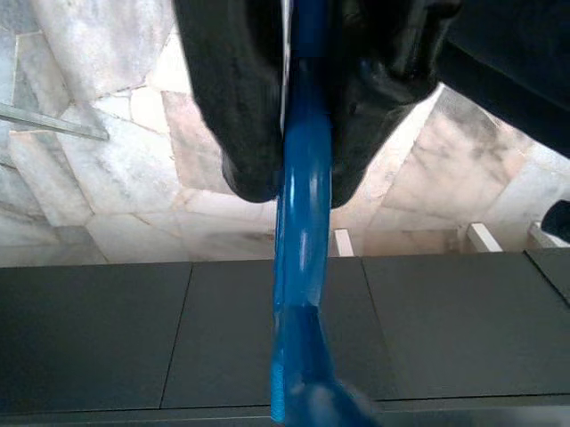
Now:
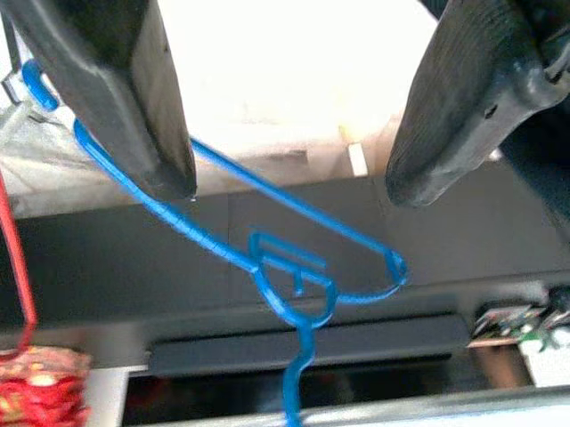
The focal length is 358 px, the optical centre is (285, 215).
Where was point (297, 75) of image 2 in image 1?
hidden
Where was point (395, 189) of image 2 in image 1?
on the gripper
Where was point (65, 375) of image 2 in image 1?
out of view
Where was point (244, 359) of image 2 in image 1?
out of view
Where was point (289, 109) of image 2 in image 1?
hidden
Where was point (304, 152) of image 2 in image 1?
hidden
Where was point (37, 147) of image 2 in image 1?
out of view
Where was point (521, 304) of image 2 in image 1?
out of view
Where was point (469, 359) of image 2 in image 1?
out of view
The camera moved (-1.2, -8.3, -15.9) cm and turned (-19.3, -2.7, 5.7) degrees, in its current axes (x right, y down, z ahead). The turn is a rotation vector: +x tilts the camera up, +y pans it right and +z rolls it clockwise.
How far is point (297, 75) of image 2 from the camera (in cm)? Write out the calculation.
Same point in image 1: hidden, so can't triangulate
Depth by eye: about 94.2 cm
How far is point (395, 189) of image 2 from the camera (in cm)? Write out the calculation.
Same point in image 1: it moves with the camera, so can't triangulate
Depth by eye: about 10.1 cm
